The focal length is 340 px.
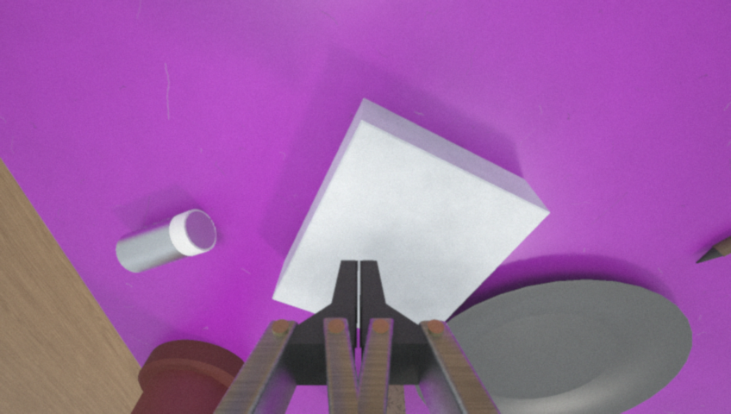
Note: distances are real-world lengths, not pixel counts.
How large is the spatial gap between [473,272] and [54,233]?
0.874 feet

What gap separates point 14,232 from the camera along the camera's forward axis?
142.1cm

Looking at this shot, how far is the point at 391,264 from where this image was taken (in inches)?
7.17

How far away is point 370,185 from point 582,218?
0.139m

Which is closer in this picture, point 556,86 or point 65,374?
point 556,86

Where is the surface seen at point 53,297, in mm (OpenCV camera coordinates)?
(-1513, 437, 1637)

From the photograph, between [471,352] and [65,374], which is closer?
[471,352]

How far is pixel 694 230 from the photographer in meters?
0.207

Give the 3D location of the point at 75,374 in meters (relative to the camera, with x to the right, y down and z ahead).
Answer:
(-1.730, 1.000, 2.010)

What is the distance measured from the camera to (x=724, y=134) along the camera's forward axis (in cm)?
17.4

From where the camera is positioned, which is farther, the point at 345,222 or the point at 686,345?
the point at 686,345

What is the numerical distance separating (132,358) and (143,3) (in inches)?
91.90

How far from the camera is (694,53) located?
15.4cm

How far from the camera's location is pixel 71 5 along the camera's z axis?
150mm

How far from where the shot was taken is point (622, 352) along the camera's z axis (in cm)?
26.6

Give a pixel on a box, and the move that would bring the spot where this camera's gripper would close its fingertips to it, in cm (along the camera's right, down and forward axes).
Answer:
(408, 219), offset (2.3, -2.1, 4.2)

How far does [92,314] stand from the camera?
1.700 meters

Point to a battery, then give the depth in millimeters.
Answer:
[166,241], 191 millimeters

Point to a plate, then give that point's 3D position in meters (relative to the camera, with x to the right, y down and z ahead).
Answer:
[573,347], at (0.164, 0.111, 0.266)

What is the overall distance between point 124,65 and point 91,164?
0.219 feet
